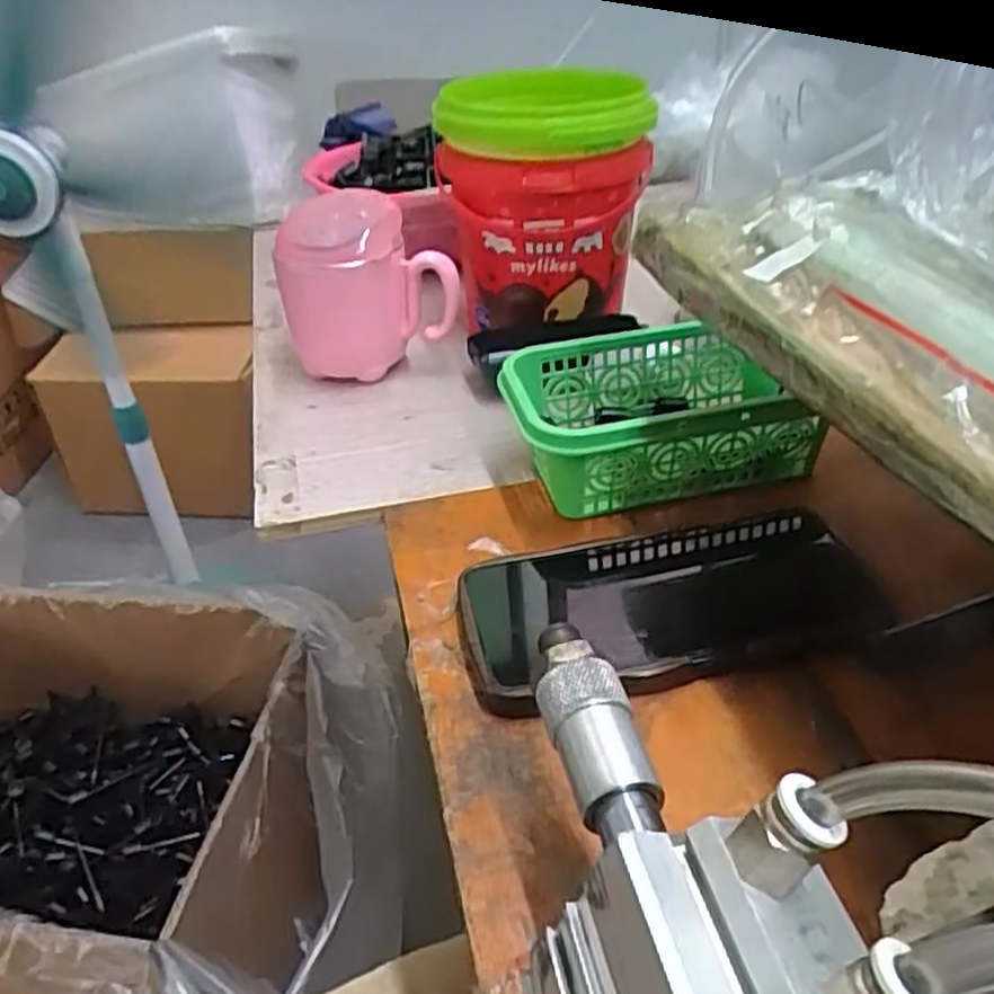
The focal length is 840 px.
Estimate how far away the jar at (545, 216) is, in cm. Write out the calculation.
Endpoints: (545, 68), (545, 323)
Real size ~ 16.4 cm
Apparent size = 323 - 68 = 255 px
Depth = focal length * real size / apparent size = 840 * 16.4 / 255 = 54.0 cm
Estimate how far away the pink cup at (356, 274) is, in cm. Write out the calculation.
Endpoints: (363, 188), (363, 383)
Real size ~ 12.3 cm
Apparent size = 383 - 188 = 195 px
Depth = focal length * real size / apparent size = 840 * 12.3 / 195 = 53.0 cm
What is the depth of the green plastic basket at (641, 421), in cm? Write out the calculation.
Endpoints: (535, 473), (822, 419)
Real size ~ 14.7 cm
Apparent size = sqrt((822 - 535)**2 + (473 - 419)**2) = 292 px
Depth = focal length * real size / apparent size = 840 * 14.7 / 292 = 42.3 cm
